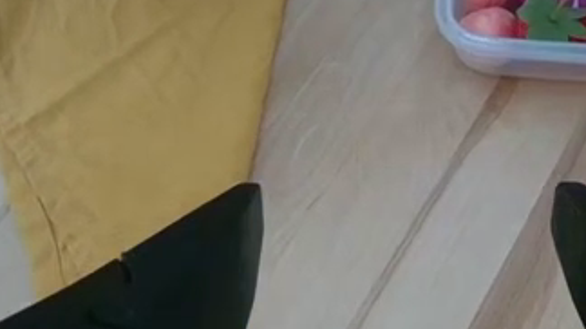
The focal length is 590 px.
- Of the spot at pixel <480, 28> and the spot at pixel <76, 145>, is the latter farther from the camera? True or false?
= true
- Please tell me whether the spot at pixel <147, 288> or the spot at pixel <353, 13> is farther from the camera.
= spot at pixel <353, 13>
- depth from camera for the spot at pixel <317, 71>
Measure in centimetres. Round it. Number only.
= 33
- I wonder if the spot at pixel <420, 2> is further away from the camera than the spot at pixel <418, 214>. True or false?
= true
